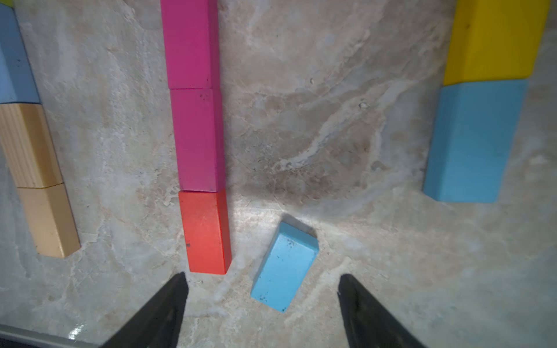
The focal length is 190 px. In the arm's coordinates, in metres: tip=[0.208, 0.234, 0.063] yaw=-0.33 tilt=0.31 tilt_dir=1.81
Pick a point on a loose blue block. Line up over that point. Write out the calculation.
Loose blue block: at (283, 264)
Where the gripper would land: (277, 242)
Gap right in the picture ≈ 0.005 m
Gap up in the picture ≈ -0.016 m
Picture right, in the arm's axes = (cos(yaw), sin(yaw)) = (cos(-0.33), sin(-0.33)) = (0.946, -0.324)
Picture up, in the arm's axes = (-sin(yaw), cos(yaw)) = (0.324, 0.946)
Move = gap right * picture right + gap up * picture up = 0.005 * (0.946, -0.324) + (-0.016) * (0.324, 0.946) = (0.000, -0.017) m
Goal = tip + move = (0.208, 0.234) + (0.000, -0.017) = (0.208, 0.217) m
Length of the move = sqrt(0.000^2 + (-0.017)^2) = 0.017 m
Lined up to begin with (within 0.02 m)? 0.017 < 0.02, so yes
